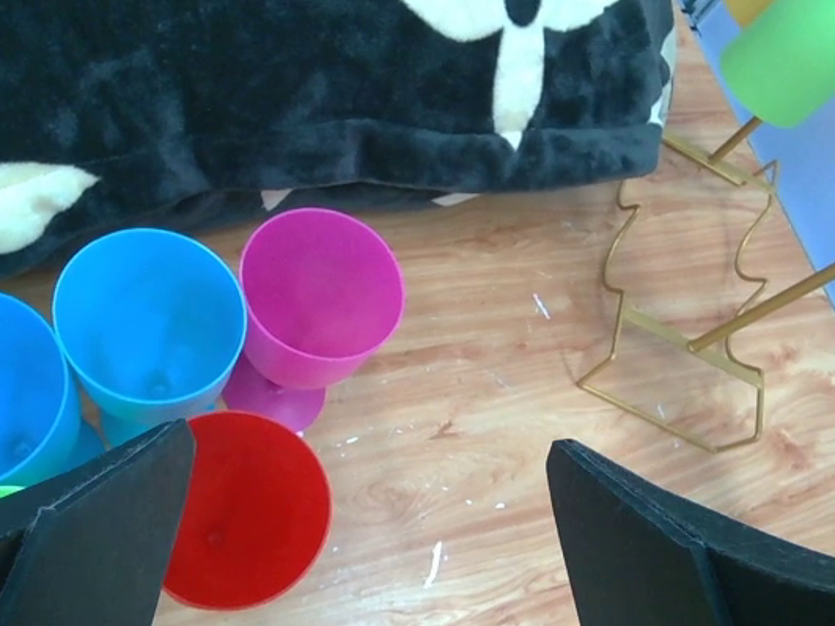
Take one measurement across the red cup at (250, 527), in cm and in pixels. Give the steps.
Physical size ≈ 7.8 cm
Edges: (238, 607), (267, 419)
Size in the image = √((267 − 238)² + (607 − 419)²) = 190 px
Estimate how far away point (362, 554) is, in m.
0.426
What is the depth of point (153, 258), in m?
0.299
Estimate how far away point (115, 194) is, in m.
0.330
